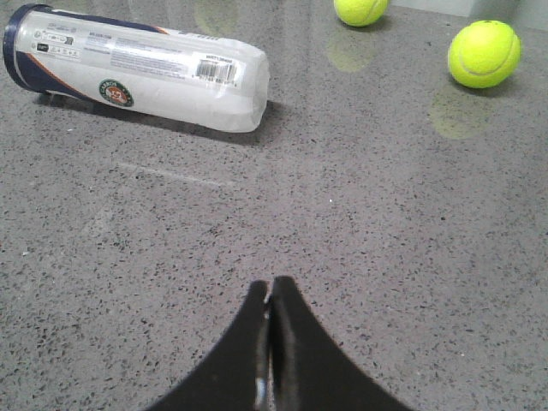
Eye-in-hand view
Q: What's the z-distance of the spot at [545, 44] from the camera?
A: Approximately 550 millimeters.
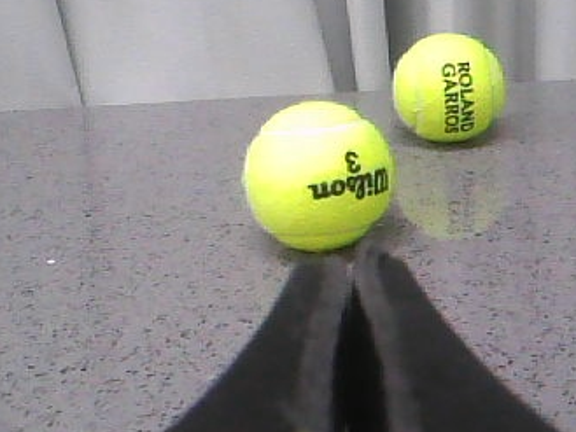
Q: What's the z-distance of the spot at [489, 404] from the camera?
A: Approximately 81 millimeters.
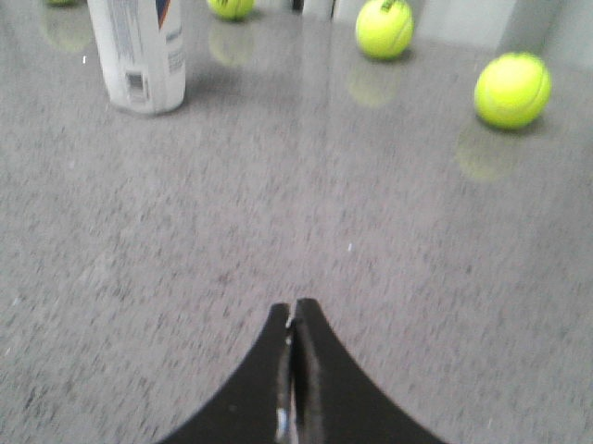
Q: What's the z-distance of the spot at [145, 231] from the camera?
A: Approximately 320 millimeters.
